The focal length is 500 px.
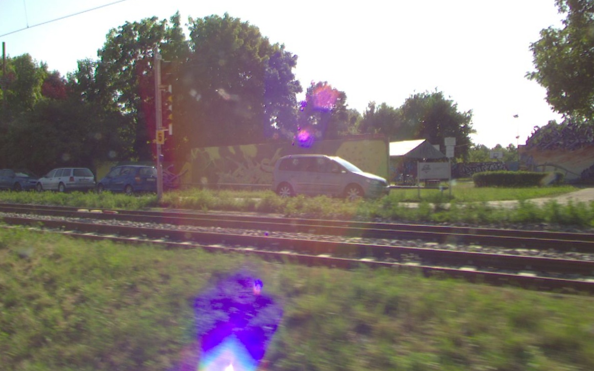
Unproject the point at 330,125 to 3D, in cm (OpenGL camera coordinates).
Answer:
(341, 601, -5152)

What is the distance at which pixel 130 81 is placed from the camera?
38.9 meters

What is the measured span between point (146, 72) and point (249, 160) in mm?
12553

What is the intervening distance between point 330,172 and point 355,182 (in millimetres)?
973

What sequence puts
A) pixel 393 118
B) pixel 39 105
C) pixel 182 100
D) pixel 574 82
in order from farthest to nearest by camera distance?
1. pixel 393 118
2. pixel 182 100
3. pixel 39 105
4. pixel 574 82

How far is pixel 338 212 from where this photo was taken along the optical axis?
1169 centimetres

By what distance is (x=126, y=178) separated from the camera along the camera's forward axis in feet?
78.2

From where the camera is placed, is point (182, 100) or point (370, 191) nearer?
point (370, 191)

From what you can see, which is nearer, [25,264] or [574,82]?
[25,264]

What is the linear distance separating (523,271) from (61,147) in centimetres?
3280

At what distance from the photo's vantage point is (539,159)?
4208 cm

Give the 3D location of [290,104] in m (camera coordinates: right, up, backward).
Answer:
(-0.69, 7.34, -46.77)

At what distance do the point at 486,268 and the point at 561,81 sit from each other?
17.7 metres

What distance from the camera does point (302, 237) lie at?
8.18 meters

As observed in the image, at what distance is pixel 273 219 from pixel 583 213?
6249 millimetres

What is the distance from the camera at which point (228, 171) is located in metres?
33.4

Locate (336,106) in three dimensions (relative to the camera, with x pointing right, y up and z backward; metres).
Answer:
(4.16, 8.13, -53.02)

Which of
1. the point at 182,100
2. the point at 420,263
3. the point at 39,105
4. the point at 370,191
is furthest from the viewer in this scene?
the point at 182,100

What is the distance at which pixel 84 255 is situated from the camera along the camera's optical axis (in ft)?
16.8

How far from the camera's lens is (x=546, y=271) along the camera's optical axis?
5838 millimetres

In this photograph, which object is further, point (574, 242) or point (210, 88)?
point (210, 88)

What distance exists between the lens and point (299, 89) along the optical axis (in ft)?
166

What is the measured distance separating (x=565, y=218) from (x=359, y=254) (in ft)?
15.7
